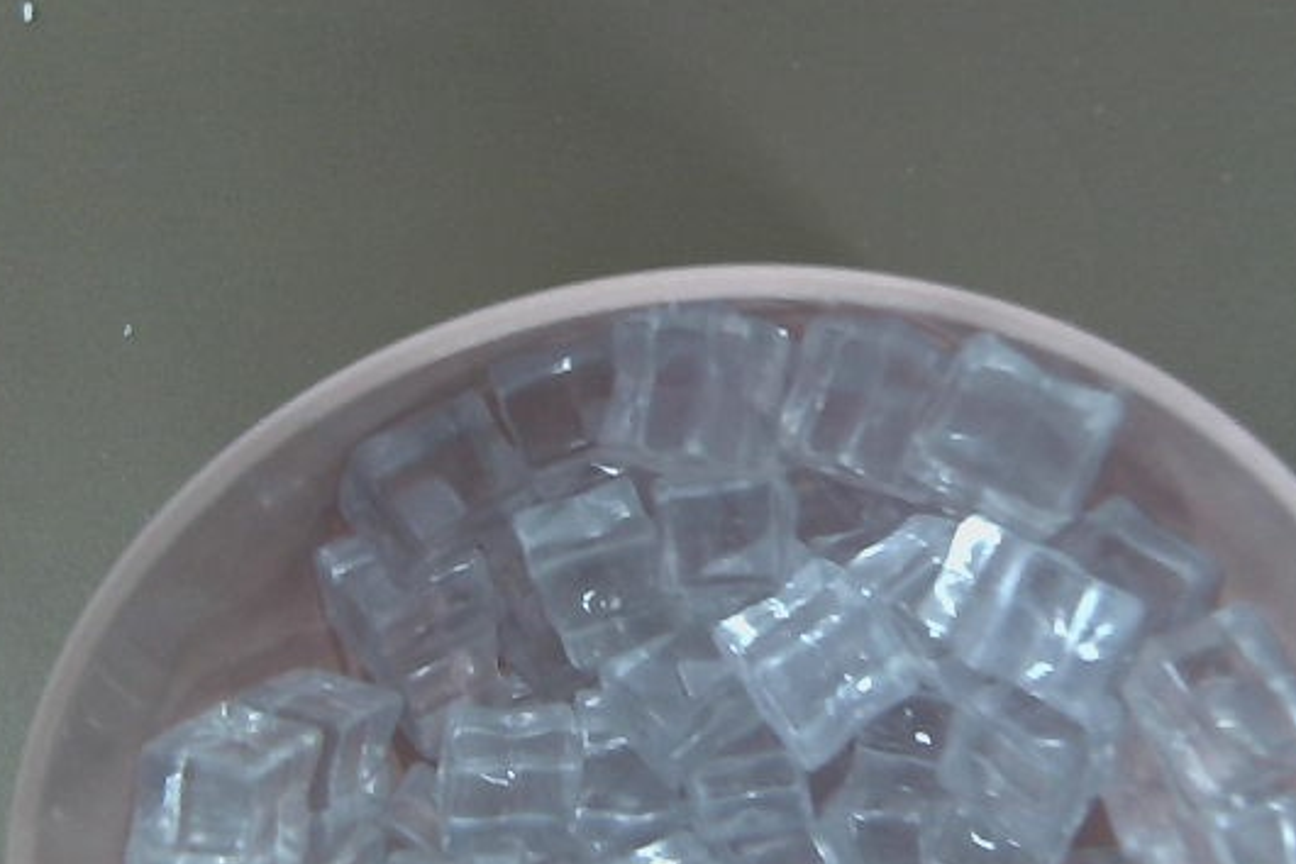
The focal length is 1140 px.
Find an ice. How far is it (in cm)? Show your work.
Position in the image: (1031, 416)
Edge pixels: (933, 402), (1094, 479)
Size in pixels = sqrt((1094 - 933)**2 + (479 - 402)**2) = 178 px
True size ~ 3.0 cm
Depth = focal length * true size / size in pixels = 1140 * 3.0 / 178 = 19.2 cm
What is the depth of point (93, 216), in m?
0.220
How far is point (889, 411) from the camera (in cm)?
19.1
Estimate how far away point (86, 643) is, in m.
0.234
